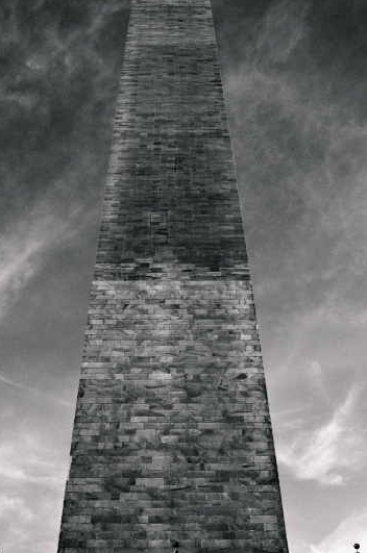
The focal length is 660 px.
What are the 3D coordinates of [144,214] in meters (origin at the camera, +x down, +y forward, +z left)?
(-1.38, 14.67, 0.87)

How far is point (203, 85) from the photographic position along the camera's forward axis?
58.5 ft

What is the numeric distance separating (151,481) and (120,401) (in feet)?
5.25

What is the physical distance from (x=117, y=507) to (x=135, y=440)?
120 cm

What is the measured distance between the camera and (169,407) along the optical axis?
11.6 metres

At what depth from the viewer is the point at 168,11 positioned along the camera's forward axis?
20.3 meters

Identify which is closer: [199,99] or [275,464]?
[275,464]

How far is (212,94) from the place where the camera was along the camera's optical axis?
1763cm

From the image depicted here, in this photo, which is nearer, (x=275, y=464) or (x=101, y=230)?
(x=275, y=464)

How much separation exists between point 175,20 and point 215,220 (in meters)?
8.33

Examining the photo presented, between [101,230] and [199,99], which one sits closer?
[101,230]

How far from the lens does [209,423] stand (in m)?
11.5

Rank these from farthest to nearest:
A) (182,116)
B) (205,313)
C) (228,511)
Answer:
(182,116)
(205,313)
(228,511)

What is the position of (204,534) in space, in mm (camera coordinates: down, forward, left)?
(4066, 10217, -337)

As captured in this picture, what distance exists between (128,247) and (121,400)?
3.70 meters

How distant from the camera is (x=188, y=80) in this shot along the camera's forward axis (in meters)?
17.9

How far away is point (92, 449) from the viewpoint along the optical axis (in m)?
11.1

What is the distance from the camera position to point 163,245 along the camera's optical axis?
46.2 ft

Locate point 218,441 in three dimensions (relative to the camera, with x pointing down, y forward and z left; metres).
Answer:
(2.84, 11.25, -0.60)

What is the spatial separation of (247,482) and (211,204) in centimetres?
655

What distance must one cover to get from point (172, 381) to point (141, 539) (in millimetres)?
2896

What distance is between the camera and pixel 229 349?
491 inches

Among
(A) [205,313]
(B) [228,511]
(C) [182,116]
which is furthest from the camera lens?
(C) [182,116]
